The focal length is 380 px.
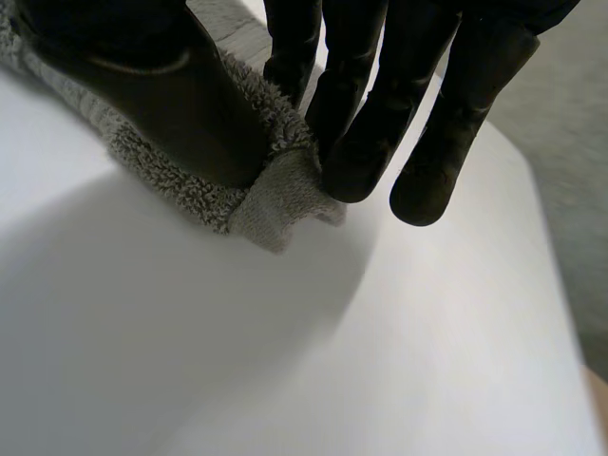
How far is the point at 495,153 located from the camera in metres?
0.494

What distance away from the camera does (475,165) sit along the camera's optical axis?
1.416ft

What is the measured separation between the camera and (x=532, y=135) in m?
0.581

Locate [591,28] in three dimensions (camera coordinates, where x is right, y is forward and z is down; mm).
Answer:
(386, 494, -261)

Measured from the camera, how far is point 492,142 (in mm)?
513

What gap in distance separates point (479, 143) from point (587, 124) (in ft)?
0.680

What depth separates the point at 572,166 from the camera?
0.579m

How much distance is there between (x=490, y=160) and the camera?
0.471 m

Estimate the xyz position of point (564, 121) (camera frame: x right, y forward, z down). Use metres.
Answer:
(0.396, 0.556, -0.156)

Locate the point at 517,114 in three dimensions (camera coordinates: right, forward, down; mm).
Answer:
(336, 575, -171)

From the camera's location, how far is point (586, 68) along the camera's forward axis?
0.516 meters

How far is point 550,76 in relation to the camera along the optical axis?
535mm

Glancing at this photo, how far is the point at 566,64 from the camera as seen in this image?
522mm
